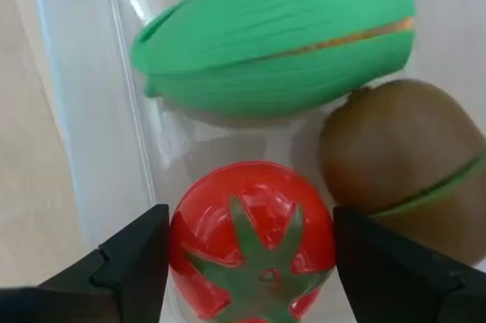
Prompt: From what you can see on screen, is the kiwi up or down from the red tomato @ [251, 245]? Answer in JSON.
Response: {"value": "up"}

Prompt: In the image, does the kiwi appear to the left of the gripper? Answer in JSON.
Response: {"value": false}

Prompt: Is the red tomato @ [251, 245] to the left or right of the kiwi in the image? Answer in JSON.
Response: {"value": "left"}

